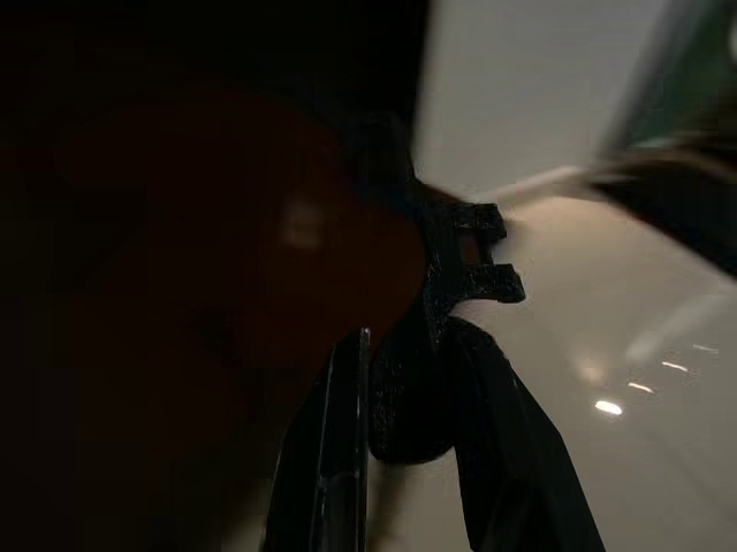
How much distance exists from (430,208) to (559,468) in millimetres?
77

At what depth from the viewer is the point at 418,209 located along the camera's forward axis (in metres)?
0.13

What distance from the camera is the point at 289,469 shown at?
7.1 centimetres

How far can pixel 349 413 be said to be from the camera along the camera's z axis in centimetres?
8.0

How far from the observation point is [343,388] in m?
0.08

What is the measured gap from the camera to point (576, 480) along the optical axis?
0.07m

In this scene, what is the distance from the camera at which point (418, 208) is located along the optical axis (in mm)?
127

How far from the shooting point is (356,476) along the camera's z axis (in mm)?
67

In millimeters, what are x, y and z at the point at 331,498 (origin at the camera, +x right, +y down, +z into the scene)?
(-5, 32, 66)

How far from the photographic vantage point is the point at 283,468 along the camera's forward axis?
7.1 centimetres

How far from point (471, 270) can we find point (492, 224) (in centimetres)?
2.8

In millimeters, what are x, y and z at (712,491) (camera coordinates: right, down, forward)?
(614, 397, 835)

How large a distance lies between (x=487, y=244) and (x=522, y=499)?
8.8 cm

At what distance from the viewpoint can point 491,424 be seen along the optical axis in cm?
7.6

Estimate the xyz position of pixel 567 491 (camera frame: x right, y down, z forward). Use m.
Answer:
(0.029, 0.032, 0.068)
